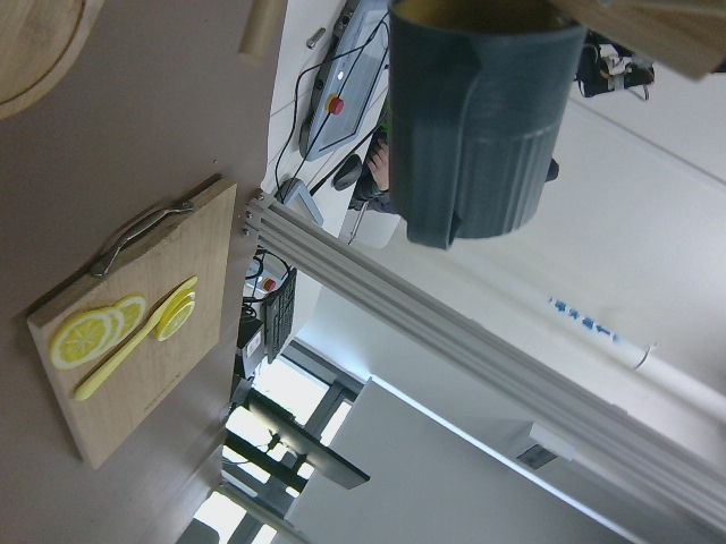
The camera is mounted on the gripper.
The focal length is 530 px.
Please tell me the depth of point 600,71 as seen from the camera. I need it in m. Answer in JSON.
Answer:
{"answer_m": 0.975}
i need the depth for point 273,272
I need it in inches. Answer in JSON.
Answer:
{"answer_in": 46.3}
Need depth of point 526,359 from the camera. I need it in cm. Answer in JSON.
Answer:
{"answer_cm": 60.2}
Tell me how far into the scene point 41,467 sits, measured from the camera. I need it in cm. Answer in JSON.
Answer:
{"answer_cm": 55.5}
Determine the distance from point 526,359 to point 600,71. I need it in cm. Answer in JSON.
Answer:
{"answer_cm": 65.4}
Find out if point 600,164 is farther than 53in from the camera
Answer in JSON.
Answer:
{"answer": true}
